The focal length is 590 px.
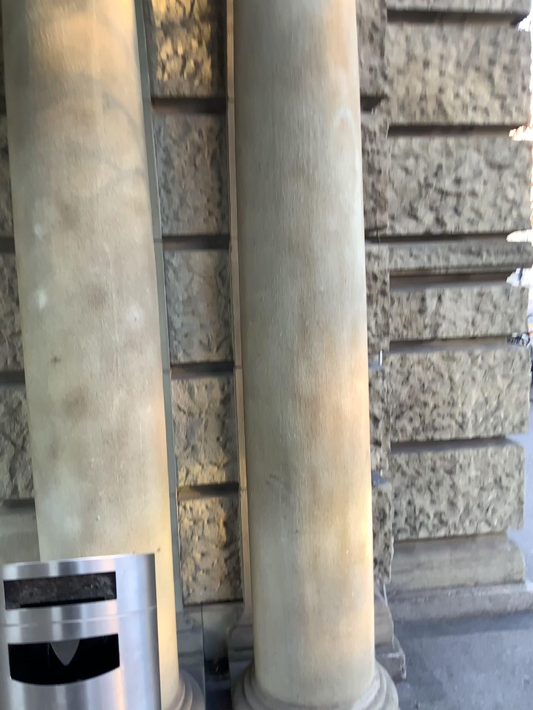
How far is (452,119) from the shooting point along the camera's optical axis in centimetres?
279

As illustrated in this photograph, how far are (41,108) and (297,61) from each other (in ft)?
2.36

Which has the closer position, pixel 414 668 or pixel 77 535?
pixel 77 535

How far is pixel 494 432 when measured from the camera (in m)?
3.00

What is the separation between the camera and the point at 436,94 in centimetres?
277

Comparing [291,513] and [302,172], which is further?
[291,513]

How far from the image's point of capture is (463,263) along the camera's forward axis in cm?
288

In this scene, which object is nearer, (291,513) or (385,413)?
(291,513)

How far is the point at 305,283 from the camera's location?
172cm

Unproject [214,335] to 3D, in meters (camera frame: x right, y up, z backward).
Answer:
(-0.21, 0.05, -2.36)

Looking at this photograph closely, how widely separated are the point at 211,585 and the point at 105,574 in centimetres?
130

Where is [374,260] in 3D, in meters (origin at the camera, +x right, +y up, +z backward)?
(0.53, 0.42, -2.84)

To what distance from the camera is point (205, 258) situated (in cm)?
233

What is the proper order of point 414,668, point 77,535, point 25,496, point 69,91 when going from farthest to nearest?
point 414,668 → point 25,496 → point 77,535 → point 69,91

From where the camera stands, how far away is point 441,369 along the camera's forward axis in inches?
115

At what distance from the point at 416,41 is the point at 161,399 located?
208cm

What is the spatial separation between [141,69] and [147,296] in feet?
2.23

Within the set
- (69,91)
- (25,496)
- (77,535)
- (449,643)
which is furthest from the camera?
(449,643)

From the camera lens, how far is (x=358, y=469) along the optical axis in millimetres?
1836

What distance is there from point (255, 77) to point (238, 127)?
15cm

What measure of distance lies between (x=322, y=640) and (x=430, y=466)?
1.35 m

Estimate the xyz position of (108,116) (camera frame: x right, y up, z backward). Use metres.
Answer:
(-0.44, 0.65, -1.66)

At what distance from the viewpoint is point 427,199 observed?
2.82m
